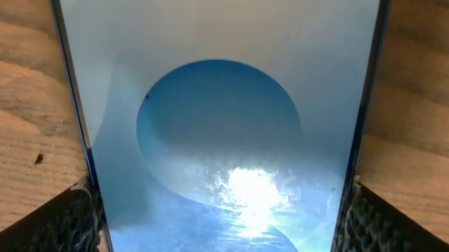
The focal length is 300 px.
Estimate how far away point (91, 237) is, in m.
0.092
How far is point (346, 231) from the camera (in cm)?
9.4
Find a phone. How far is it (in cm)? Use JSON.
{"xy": [221, 25], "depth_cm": 6.9}
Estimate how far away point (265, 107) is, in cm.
7.6
